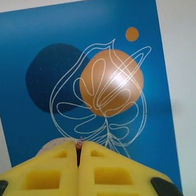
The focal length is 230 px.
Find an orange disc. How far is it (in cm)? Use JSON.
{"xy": [111, 83], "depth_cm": 55.0}
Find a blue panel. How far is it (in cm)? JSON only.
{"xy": [34, 34], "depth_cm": 50.4}
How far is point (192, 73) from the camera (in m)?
0.596
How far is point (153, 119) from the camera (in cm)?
58.1
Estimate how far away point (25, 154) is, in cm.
51.7
